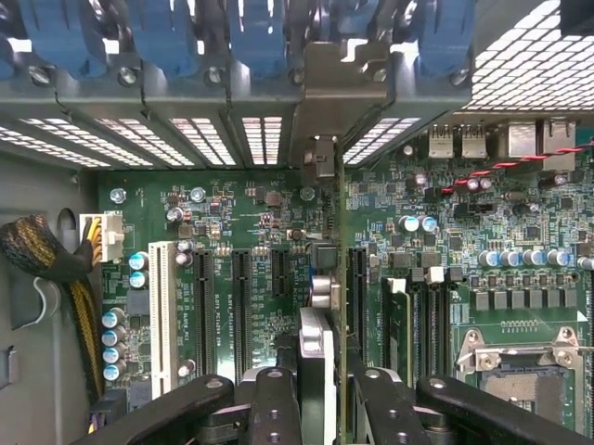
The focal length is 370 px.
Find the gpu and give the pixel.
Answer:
(317, 345)

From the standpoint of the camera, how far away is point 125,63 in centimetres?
8.6

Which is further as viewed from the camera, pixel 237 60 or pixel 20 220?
pixel 20 220

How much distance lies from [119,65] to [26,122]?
0.128 feet

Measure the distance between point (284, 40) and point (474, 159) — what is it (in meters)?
0.158

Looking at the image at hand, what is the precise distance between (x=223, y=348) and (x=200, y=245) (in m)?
0.057

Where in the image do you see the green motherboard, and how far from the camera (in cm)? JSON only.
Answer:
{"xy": [251, 212], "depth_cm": 19.8}

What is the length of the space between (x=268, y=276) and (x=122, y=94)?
12.9 cm

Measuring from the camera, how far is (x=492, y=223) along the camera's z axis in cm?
20.7

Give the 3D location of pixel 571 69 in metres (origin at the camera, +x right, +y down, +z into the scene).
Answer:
(0.094, -0.053, 0.123)

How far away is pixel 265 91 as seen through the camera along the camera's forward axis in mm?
90

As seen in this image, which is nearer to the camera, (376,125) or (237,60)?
(237,60)

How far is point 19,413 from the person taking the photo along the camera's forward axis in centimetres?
14.1

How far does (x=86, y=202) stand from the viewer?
0.626 ft

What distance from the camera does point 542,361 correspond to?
207 millimetres

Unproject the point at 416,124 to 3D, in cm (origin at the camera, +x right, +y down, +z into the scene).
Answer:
(3.8, -3.2, 11.5)

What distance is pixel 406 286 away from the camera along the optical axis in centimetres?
19.2

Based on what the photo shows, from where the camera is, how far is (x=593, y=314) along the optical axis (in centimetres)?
21.1

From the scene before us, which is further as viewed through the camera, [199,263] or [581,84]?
[199,263]
